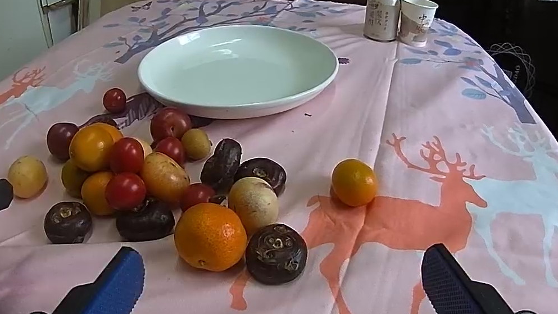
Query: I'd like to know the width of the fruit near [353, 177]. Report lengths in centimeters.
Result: 3.6 cm
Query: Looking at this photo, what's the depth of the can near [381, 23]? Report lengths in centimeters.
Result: 59.3 cm
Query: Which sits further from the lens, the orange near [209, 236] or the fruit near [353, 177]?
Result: the fruit
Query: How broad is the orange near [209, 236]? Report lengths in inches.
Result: 1.8 in
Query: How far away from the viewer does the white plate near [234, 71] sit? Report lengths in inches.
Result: 18.2 in
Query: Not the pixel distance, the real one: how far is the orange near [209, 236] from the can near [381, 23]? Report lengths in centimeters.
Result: 53.5 cm
